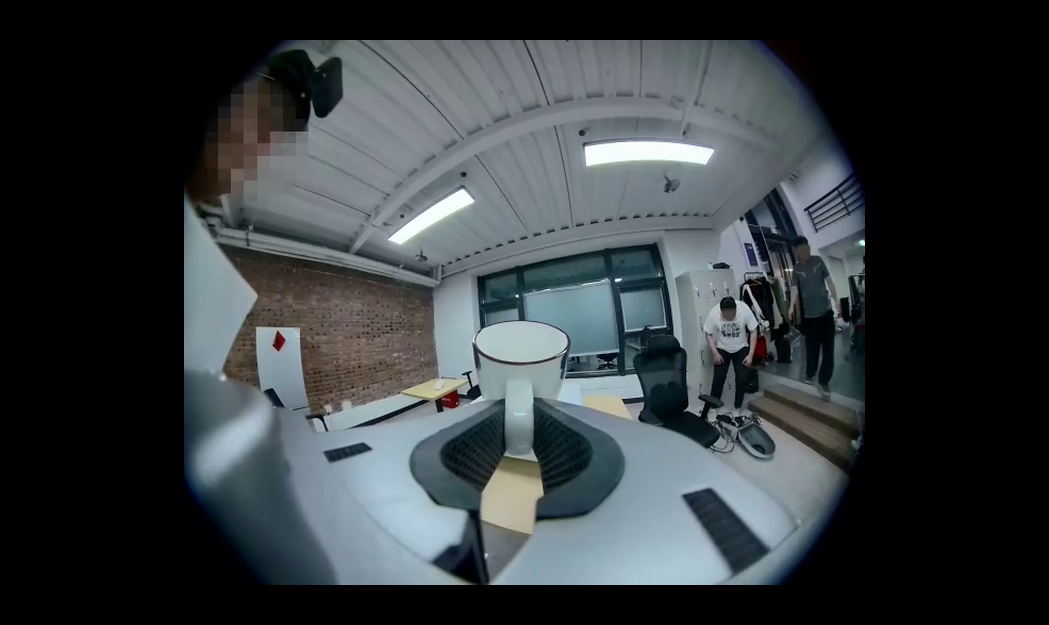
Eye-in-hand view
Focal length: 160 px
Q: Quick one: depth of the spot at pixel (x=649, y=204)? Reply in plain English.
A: 1.76 meters from the camera.
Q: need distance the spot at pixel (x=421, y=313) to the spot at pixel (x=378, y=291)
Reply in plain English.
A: Straight line: 1.04 meters.
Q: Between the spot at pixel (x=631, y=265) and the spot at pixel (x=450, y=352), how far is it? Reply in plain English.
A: About 4.07 meters apart.
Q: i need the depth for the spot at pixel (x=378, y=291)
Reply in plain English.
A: Its depth is about 2.33 meters.
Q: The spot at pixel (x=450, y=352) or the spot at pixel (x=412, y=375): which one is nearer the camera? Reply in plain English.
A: The spot at pixel (x=412, y=375) is closest.
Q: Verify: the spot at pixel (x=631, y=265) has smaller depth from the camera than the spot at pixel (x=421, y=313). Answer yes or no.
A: yes
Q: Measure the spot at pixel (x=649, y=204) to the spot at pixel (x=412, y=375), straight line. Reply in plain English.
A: Close to 5.14 meters.
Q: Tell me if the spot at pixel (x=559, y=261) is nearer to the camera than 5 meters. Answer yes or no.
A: yes
